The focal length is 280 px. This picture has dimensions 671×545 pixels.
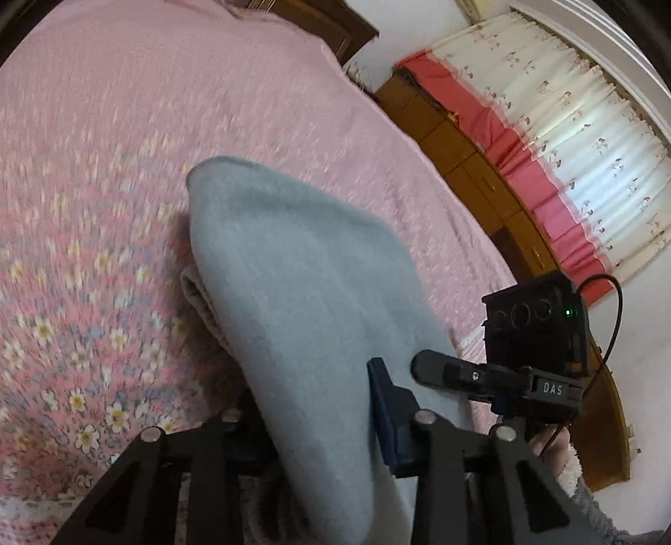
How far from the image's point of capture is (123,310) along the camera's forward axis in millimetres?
95

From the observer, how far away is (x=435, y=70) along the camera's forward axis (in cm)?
177.0

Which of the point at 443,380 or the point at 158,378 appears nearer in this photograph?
the point at 158,378

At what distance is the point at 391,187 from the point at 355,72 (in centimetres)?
209.3

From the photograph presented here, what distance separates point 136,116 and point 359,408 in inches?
9.86

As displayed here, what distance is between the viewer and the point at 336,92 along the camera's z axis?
0.69m

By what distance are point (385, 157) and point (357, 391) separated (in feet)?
1.66

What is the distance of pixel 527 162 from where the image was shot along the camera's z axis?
150.5 centimetres

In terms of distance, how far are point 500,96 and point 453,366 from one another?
7.822 ft

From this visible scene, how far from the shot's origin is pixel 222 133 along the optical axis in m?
0.21

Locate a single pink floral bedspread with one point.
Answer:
(91, 166)

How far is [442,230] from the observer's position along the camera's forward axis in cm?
47.7

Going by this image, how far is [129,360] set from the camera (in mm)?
86

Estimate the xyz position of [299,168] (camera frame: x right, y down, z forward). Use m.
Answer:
(-0.035, -0.103, 0.259)

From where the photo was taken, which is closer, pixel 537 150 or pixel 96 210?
pixel 96 210

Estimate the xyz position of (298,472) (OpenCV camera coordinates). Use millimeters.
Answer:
(-11, 59, 66)

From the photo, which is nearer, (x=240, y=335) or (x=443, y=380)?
(x=240, y=335)

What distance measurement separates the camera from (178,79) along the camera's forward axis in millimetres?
217
